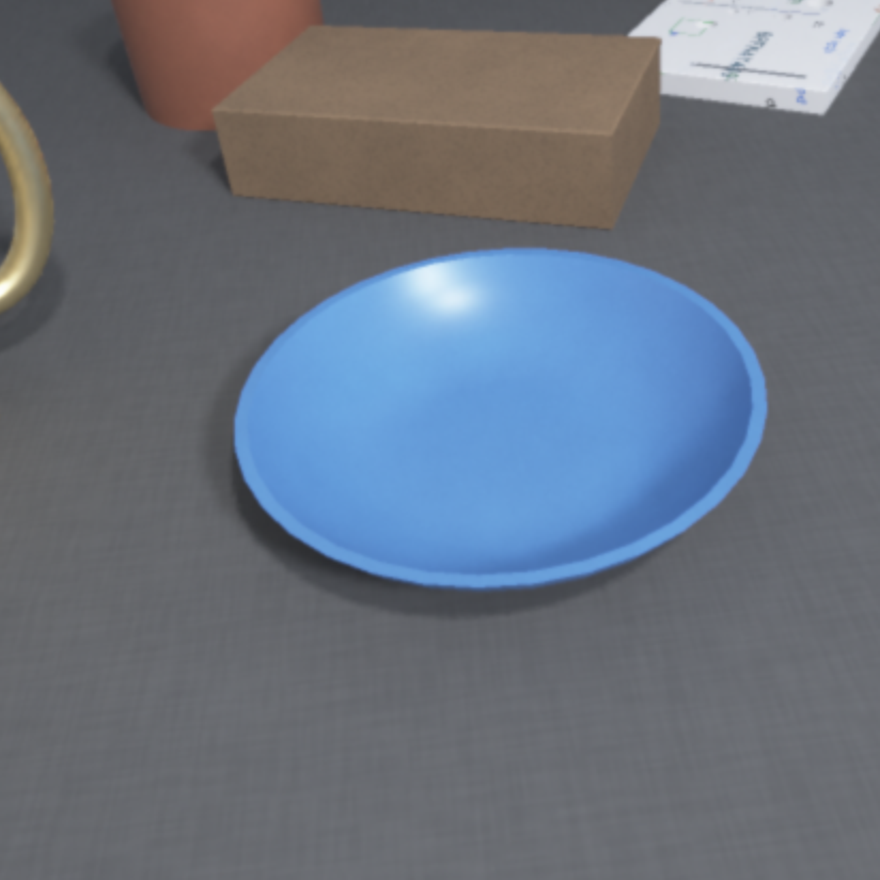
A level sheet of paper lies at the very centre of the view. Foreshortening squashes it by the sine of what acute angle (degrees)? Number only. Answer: 41
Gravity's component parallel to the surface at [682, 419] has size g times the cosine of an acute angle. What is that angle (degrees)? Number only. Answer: 55
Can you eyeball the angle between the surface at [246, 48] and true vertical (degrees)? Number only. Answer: 1
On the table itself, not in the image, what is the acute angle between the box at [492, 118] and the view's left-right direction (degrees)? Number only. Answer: 20
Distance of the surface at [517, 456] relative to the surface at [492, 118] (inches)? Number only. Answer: 5
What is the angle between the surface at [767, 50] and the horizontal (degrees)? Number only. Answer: 0
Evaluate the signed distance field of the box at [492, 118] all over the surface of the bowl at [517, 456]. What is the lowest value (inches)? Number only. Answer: 2
